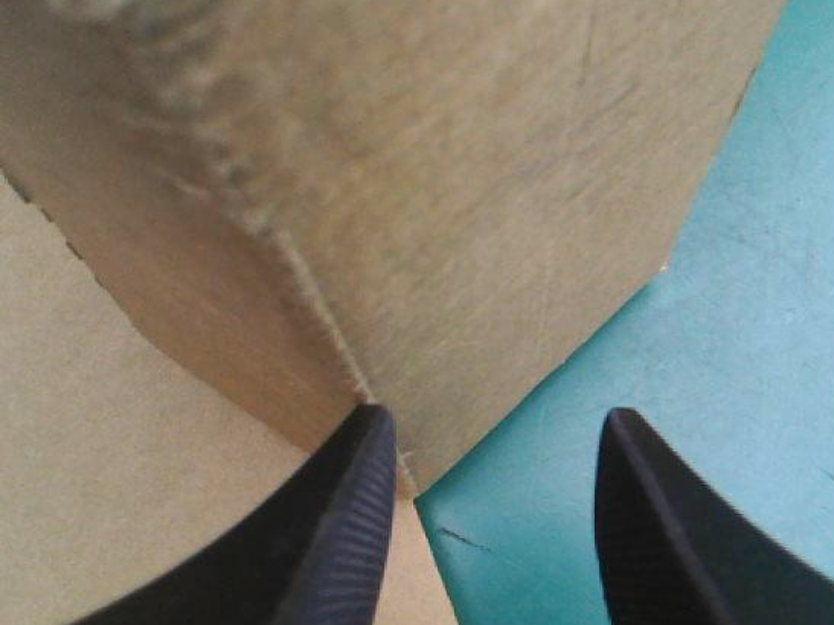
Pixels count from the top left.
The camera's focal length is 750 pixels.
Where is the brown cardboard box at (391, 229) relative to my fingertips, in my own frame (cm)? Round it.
1 centimeter left, 4 centimeters up, 1 centimeter back

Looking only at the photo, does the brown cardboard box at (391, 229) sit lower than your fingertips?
no

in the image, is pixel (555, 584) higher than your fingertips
no

